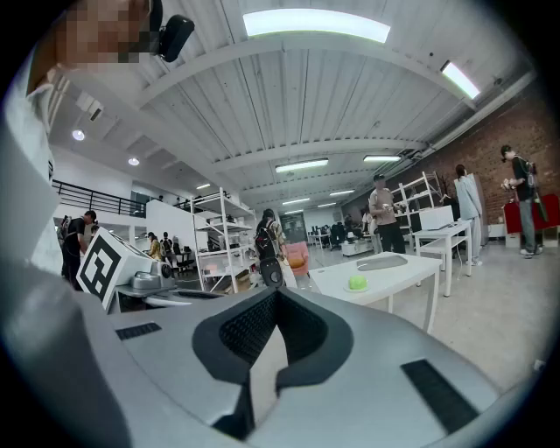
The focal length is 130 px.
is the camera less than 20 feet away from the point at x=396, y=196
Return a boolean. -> true
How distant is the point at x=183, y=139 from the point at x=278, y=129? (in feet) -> 5.5
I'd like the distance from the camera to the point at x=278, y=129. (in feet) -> 6.9
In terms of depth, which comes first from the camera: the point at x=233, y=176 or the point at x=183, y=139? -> point at x=183, y=139
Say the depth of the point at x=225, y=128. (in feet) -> 6.0
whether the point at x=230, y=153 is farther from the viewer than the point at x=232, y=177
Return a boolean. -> false
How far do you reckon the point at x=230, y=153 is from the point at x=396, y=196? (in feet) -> 18.0
